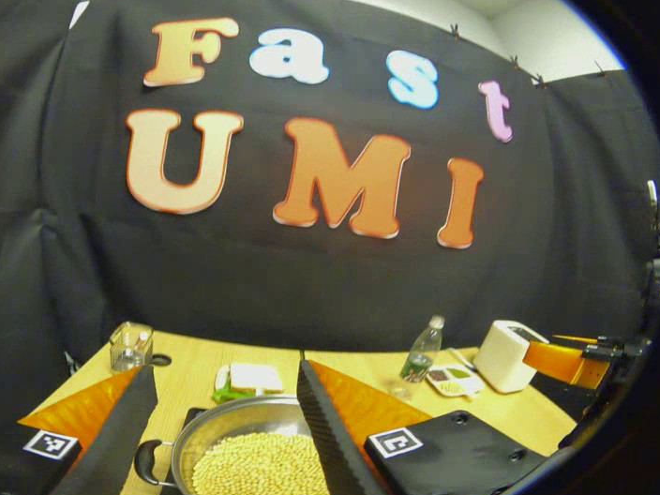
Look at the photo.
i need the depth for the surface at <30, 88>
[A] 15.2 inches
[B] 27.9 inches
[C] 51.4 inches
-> A
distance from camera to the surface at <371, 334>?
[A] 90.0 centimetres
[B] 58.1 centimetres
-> A
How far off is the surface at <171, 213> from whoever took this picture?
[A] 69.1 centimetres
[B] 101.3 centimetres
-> A
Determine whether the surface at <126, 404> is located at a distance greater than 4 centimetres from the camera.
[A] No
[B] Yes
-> B
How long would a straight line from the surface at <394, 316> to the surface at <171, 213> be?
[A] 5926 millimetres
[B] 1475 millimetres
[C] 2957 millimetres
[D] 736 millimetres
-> D
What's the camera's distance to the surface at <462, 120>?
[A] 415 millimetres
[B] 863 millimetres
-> B
